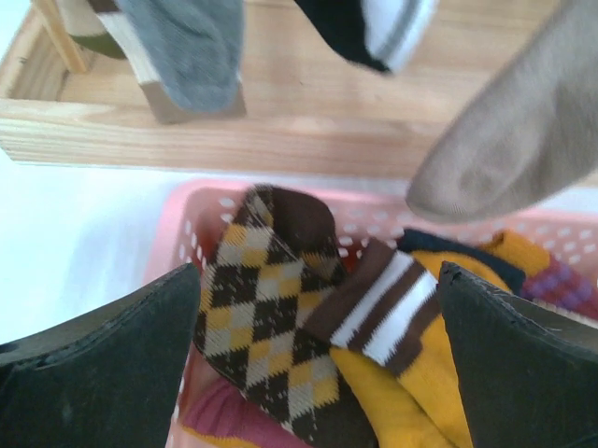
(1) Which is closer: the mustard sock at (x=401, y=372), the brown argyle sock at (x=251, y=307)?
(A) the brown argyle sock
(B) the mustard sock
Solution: B
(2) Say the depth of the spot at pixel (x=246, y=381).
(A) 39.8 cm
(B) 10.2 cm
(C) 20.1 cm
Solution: C
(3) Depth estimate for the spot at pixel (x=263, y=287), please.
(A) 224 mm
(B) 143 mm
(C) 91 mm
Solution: A
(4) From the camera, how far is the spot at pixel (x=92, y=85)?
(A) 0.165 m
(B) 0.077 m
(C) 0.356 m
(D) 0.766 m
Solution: C
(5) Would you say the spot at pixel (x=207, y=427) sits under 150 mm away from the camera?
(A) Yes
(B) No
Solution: B
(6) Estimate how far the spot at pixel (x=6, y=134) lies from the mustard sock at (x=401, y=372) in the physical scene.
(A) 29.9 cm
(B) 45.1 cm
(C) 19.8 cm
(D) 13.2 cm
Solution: A
